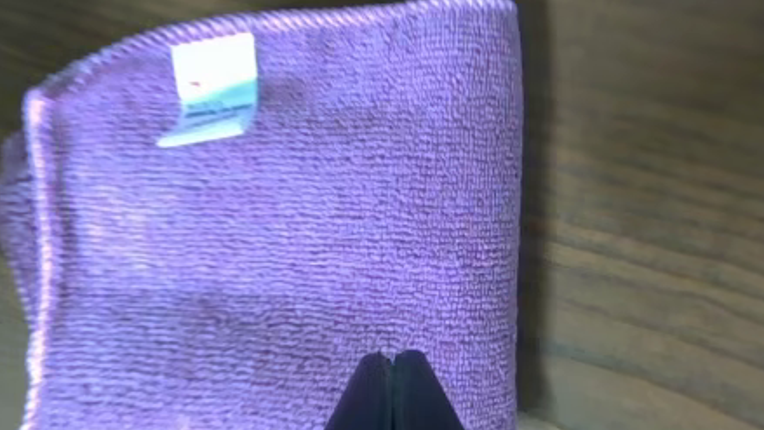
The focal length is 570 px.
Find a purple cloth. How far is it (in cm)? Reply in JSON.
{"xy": [275, 251], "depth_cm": 15.4}
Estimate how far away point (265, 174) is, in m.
0.15
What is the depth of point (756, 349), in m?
0.15
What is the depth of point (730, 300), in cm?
15.2
